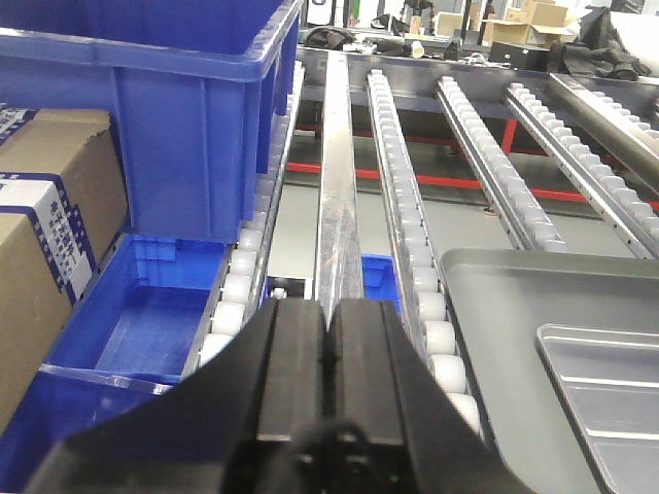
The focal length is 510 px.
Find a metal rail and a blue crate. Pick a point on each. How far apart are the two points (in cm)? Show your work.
Metal rail: at (625, 213), depth: about 62.6 cm
Blue crate: at (191, 76), depth: about 36.3 cm
Gap in the image plane: about 47.5 cm
Depth gap = 62.6 - 36.3 = 26.3 cm
Straight-line distance = sqrt(gap in the image plane^2 + depth gap^2) = sqrt(47.5^2 + 26.3^2) = 54.3 cm
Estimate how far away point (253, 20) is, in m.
0.697
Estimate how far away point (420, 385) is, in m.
0.086
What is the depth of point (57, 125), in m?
0.366
